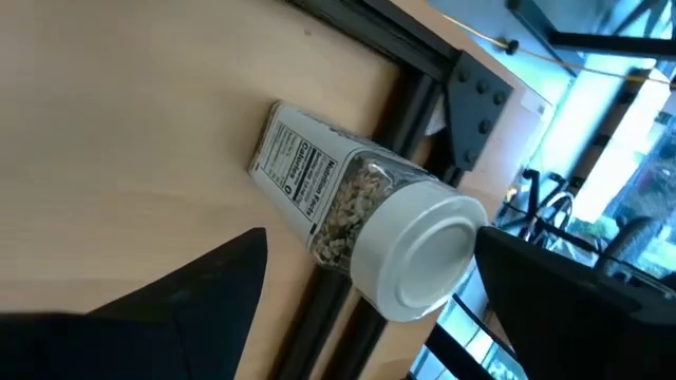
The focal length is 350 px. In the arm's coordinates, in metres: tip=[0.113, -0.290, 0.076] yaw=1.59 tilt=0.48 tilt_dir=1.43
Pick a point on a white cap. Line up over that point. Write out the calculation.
White cap: at (421, 253)
Where the gripper would land: (372, 249)
Error right in the image ≈ 0.011 m
Error up in the image ≈ 0.001 m
Image right, in the arm's axes = (cos(yaw), sin(yaw)) = (cos(1.59), sin(1.59)) = (-0.019, 1.000)
Image up, in the arm's axes = (-sin(yaw), cos(yaw)) = (-1.000, -0.019)
Move = error right · image right + error up · image up = 0.011 · (-0.019, 1.000) + 0.001 · (-1.000, -0.019) = (-0.001, 0.011) m
Goal = tip + move = (0.113, -0.290) + (-0.001, 0.011) = (0.112, -0.279) m
Distance to move = √((-0.001)² + 0.011²) = 0.011 m
Lined up before moving (within 0.02 m)? 0.011 < 0.02, so yes
